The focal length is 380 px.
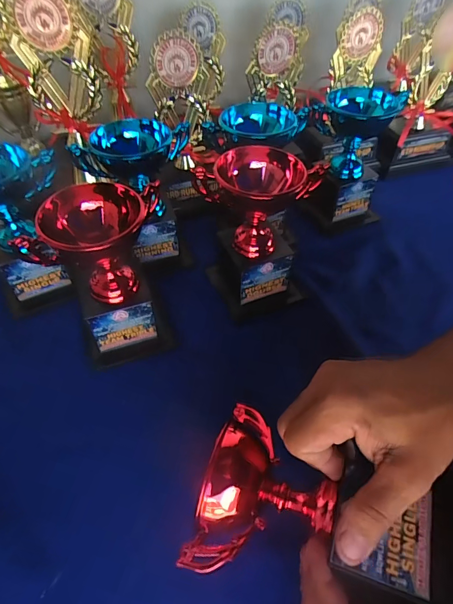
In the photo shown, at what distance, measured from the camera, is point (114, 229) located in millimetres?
306

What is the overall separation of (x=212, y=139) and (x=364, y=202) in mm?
222

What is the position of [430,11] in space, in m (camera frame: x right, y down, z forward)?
(0.303, -0.431, 0.557)

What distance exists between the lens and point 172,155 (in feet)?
1.280

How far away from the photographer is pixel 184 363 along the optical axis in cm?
37.2

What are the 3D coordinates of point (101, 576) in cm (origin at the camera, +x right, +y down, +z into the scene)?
(-8.5, 18.7, 25.5)

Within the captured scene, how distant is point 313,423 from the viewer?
0.742ft

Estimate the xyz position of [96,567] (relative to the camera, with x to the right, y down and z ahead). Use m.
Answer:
(-0.089, 0.182, 0.258)

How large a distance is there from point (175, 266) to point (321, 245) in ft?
0.609

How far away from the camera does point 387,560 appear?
210mm

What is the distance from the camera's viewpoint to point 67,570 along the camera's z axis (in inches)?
10.03

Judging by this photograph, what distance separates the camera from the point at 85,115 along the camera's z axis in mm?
413

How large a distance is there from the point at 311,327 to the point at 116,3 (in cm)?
42.4

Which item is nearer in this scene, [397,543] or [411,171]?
[397,543]

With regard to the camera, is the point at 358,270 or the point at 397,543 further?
the point at 358,270

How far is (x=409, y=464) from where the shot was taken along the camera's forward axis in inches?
8.29

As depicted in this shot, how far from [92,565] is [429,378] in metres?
0.258

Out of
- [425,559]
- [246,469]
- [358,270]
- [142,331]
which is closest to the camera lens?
[425,559]

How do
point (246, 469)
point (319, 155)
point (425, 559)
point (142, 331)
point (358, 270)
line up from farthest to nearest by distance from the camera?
1. point (319, 155)
2. point (358, 270)
3. point (142, 331)
4. point (246, 469)
5. point (425, 559)

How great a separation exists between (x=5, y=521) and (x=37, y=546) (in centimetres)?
3.2

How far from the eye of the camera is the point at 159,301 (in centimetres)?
39.6

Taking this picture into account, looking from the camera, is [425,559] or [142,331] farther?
[142,331]

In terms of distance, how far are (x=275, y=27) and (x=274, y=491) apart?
45.9cm
